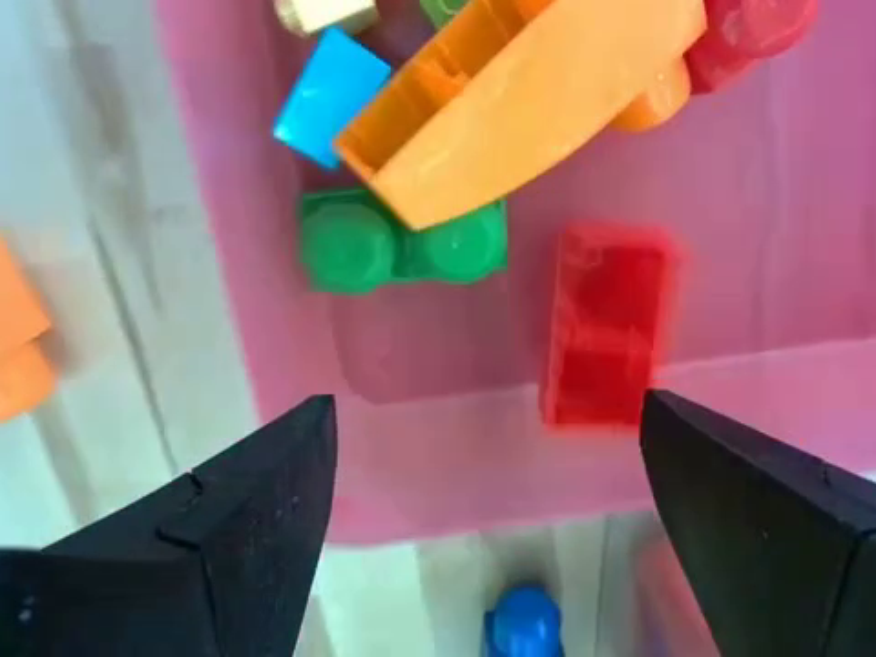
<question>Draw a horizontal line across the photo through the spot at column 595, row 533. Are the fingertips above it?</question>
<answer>yes</answer>
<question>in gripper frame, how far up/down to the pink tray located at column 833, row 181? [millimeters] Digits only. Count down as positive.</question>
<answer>-31</answer>
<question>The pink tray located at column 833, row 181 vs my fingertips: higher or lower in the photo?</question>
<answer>higher</answer>
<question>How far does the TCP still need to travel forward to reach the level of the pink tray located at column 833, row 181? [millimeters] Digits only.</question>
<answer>116</answer>
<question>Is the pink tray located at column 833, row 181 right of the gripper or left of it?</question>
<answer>right</answer>
